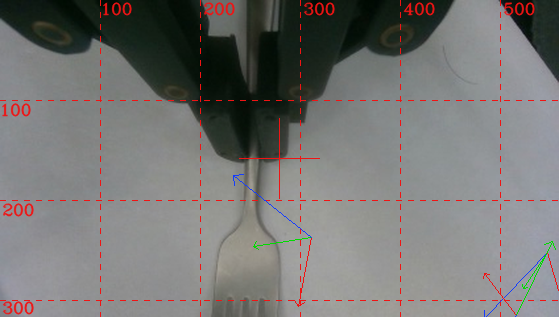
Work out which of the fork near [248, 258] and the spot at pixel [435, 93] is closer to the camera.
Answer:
fork near [248, 258]
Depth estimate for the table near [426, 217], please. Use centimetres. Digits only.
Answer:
11.0
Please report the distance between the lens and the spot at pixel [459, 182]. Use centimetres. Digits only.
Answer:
11.1
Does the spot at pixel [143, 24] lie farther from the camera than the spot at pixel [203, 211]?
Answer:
No
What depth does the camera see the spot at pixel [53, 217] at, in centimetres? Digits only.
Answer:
10.8
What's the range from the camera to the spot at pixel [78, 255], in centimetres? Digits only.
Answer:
10.8
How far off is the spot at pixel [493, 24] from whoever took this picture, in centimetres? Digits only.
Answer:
11.6
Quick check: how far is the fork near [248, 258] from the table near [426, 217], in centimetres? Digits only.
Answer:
7.0
